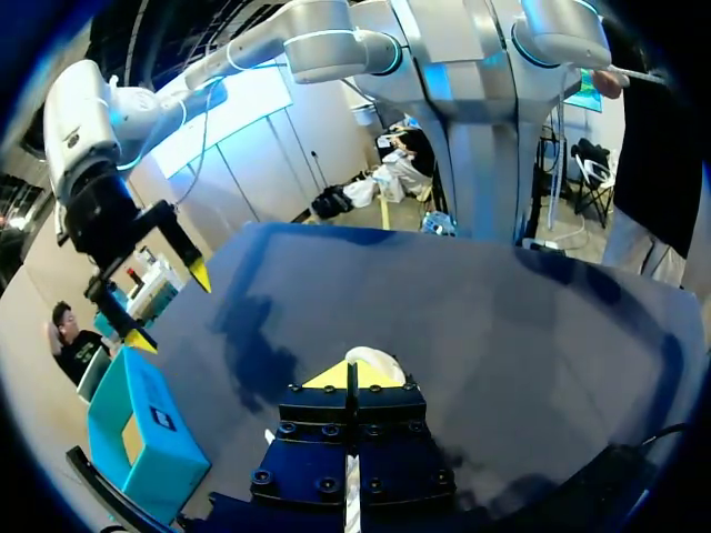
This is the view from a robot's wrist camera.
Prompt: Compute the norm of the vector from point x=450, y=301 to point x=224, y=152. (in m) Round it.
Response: around 2.09m

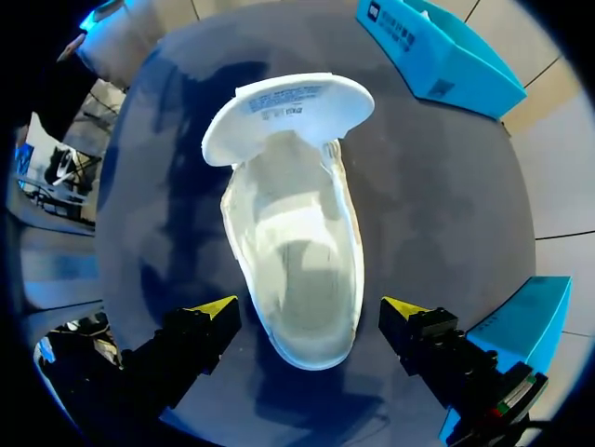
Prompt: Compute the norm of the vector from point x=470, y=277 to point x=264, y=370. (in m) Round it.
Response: around 0.33m

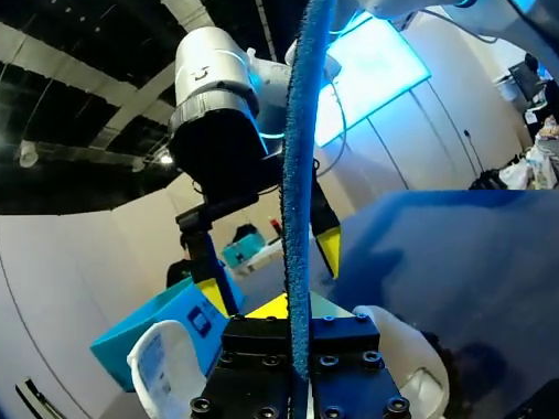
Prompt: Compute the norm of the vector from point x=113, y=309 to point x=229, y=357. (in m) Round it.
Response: around 2.25m

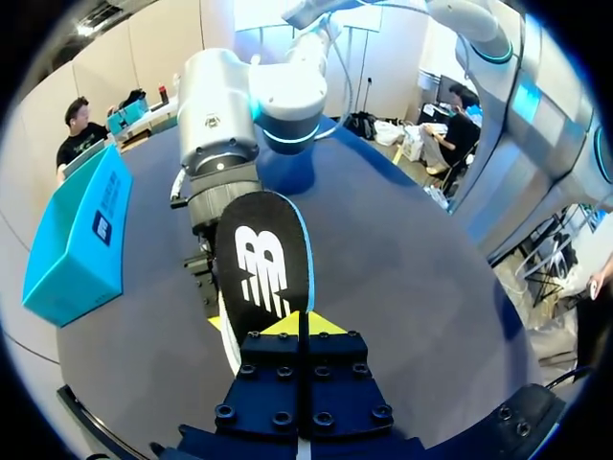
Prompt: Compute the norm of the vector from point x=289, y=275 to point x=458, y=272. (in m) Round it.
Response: around 0.33m

